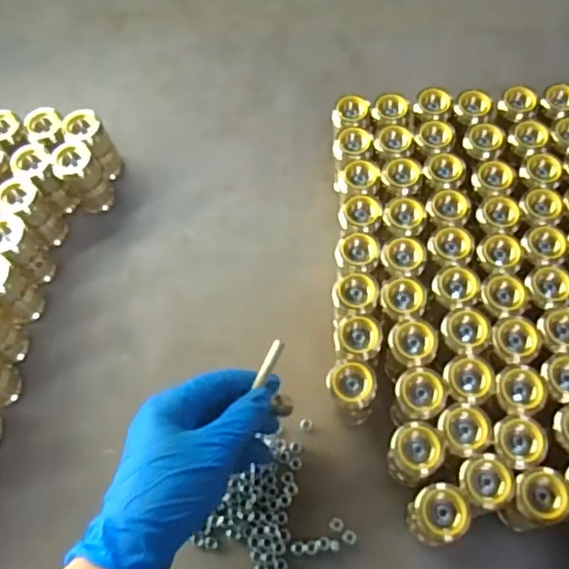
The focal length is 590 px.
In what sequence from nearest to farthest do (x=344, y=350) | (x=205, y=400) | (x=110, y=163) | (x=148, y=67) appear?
(x=205, y=400) → (x=344, y=350) → (x=110, y=163) → (x=148, y=67)

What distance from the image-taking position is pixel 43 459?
440mm

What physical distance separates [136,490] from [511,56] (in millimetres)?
504

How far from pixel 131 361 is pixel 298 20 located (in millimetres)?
380

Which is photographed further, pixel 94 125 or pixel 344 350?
pixel 94 125

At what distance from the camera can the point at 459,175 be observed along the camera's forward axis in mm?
436

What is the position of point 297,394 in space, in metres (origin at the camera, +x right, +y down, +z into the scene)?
(0.010, 0.081, 0.436)

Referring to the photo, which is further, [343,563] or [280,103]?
[280,103]

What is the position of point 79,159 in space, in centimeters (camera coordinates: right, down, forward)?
(-16.3, -10.1, 47.4)

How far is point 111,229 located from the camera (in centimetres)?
51.3

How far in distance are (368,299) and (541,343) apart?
0.119 meters

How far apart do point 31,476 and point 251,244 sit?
0.235 m

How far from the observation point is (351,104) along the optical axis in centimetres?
46.7

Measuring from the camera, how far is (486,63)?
55.1 centimetres

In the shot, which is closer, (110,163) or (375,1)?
(110,163)

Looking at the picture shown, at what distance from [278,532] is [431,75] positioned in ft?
1.385

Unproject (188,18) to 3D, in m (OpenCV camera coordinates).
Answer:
(-0.099, -0.276, 0.602)

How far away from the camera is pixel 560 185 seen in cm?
42.8

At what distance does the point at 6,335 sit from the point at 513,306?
36.5 cm

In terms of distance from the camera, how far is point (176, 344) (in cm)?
46.2

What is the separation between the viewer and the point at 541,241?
40.8cm

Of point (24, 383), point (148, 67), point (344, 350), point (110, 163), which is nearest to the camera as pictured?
point (344, 350)

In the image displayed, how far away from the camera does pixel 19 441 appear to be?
446 mm
